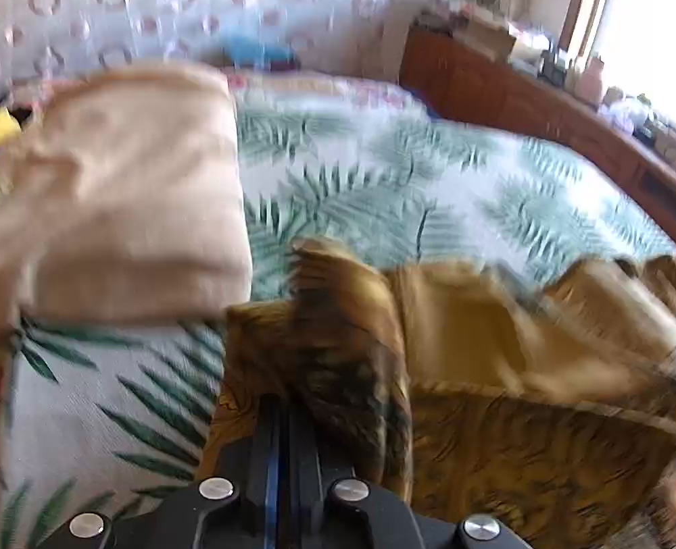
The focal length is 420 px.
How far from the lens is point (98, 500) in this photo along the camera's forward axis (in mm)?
104

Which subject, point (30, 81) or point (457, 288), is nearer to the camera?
point (457, 288)

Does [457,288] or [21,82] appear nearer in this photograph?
[457,288]

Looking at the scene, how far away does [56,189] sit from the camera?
0.538 feet

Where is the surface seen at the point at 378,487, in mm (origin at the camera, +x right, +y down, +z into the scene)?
(9, 40, 72)

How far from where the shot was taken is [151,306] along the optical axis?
0.528 ft

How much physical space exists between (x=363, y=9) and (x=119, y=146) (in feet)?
6.850

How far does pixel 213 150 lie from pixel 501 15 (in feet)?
7.341

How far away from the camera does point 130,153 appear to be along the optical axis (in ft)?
0.639

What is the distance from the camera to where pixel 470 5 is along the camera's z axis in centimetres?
169.4

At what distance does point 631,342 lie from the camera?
0.166 metres

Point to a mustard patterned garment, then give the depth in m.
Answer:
(533, 427), 0.122 m

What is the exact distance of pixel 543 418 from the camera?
12.2 centimetres

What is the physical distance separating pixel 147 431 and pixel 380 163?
260 millimetres

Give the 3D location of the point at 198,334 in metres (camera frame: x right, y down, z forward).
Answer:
(-0.057, 0.024, 0.164)

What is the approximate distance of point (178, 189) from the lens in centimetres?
18.6

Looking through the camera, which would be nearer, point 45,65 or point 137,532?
point 137,532

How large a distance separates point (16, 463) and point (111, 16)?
1.960m
